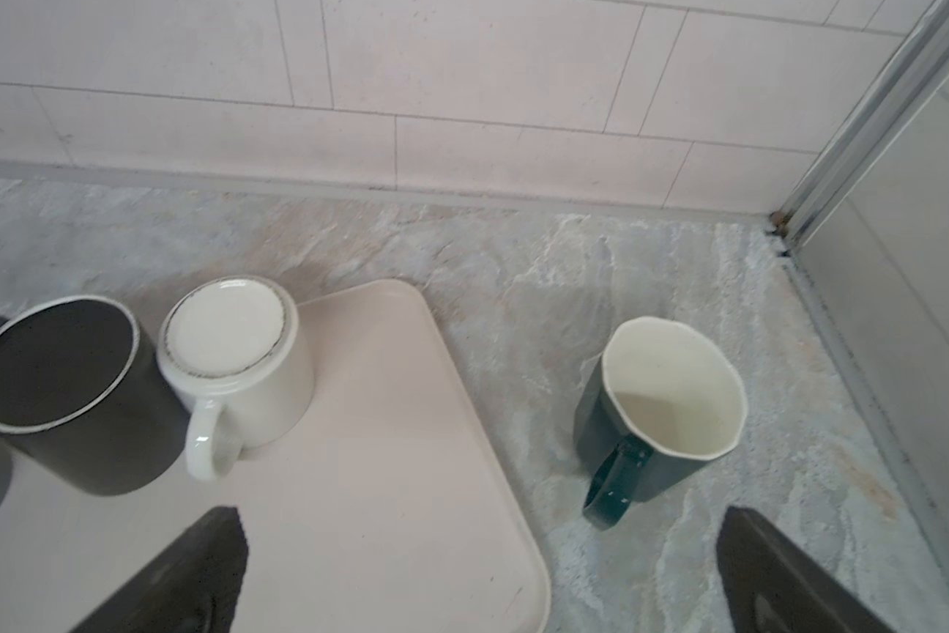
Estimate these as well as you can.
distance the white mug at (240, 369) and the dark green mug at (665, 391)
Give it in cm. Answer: approximately 26 cm
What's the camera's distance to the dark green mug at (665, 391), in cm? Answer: approximately 30 cm
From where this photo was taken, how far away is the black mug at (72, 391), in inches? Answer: approximately 10 in
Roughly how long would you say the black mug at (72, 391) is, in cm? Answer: approximately 12 cm
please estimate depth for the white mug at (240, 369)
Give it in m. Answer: approximately 0.29 m
